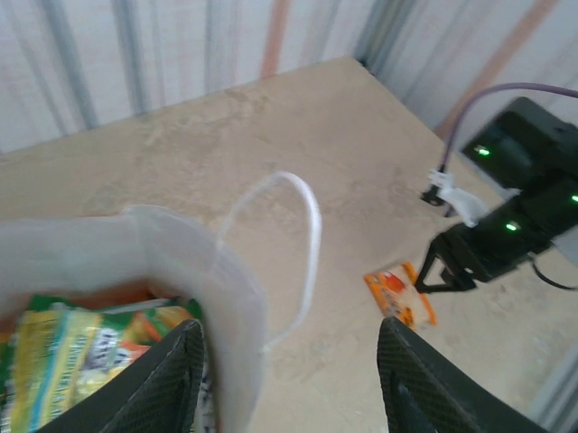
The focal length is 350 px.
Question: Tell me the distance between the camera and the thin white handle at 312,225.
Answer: 53.9 cm

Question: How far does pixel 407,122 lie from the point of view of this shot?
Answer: 74.7 cm

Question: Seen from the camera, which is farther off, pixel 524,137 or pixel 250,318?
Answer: pixel 524,137

